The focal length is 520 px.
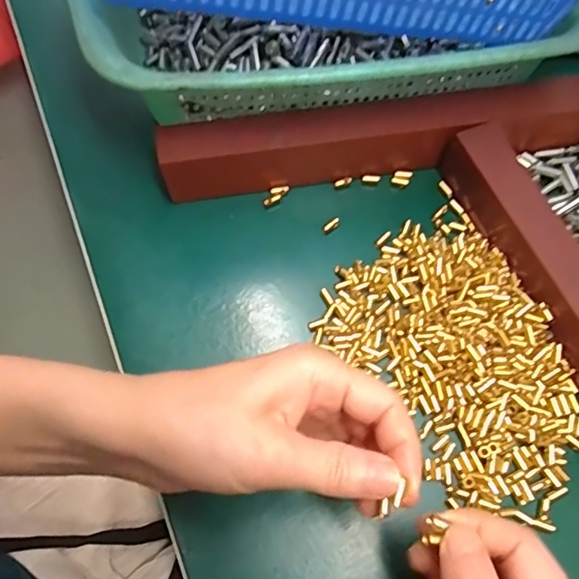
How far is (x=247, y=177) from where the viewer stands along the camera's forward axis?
0.317 metres

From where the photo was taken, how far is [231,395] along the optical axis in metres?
0.187

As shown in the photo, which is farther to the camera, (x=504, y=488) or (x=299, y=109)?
(x=299, y=109)

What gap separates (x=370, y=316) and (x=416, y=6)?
162 millimetres

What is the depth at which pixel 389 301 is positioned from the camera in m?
0.292

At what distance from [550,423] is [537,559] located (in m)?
0.098

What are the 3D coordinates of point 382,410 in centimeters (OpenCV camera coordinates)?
(3.7, 4.8, 19.8)

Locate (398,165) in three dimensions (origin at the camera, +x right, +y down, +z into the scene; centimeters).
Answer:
(7.1, -7.8, 33.3)

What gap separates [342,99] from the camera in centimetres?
30.9

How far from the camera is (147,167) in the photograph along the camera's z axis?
323mm

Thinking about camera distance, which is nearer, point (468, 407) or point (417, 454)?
point (417, 454)

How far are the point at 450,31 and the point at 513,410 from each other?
20.7cm

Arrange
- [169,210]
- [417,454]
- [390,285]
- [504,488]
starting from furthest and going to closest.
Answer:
[169,210]
[390,285]
[504,488]
[417,454]

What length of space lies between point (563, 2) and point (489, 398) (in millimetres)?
210

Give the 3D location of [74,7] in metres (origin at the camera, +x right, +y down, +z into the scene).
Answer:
(-0.108, -0.143, 0.283)

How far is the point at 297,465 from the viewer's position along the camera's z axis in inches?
7.03

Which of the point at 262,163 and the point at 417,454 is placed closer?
the point at 417,454

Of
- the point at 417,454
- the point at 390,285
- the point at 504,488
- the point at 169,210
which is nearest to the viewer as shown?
the point at 417,454

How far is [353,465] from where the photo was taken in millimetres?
184

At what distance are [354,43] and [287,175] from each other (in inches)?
3.34

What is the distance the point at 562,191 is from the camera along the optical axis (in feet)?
1.063

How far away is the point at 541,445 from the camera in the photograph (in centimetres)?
25.1

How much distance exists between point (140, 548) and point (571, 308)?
1.304ft
